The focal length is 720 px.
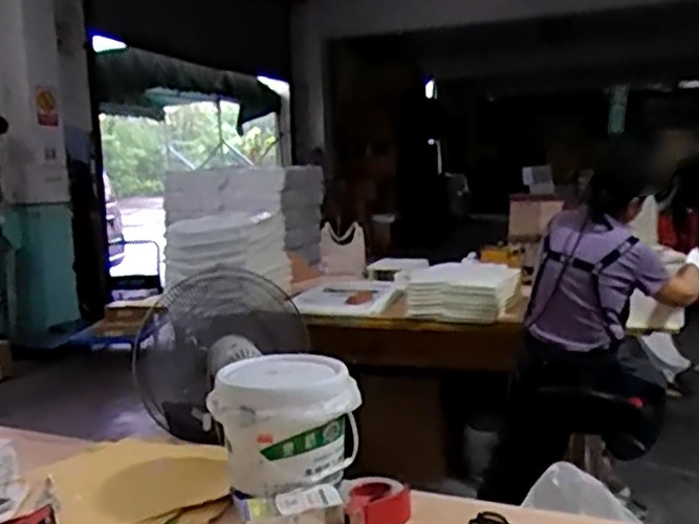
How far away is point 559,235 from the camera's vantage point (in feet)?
7.484

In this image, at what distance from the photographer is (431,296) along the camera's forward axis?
2.940 metres

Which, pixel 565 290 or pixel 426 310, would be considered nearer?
pixel 565 290

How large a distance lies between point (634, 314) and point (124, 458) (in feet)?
5.837

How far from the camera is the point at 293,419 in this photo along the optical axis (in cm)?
129.4

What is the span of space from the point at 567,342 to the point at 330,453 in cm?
115.9

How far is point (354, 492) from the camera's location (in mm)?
1315

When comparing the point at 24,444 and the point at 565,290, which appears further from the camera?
the point at 565,290

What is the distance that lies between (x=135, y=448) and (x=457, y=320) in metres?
1.583

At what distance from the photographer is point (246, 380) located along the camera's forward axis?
52.76 inches

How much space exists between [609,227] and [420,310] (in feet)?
3.130

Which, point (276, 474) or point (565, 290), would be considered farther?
point (565, 290)

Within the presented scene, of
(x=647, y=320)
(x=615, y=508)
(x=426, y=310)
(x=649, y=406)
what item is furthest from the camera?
(x=426, y=310)

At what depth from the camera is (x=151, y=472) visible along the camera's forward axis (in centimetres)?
144.1

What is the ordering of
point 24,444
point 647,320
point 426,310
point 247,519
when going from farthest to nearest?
point 426,310 → point 647,320 → point 24,444 → point 247,519

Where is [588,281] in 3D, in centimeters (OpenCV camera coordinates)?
(74.8, 6.1, 226.2)

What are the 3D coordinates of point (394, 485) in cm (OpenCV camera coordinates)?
(8.2, 40.9, 131.9)

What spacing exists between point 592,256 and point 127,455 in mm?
1462

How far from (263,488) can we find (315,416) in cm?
16.7

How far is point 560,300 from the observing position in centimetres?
233.2

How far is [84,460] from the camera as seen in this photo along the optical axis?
164.2 cm

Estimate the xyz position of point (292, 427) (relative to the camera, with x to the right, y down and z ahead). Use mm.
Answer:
(-101, 296, 1294)

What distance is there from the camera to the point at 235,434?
1.324 meters
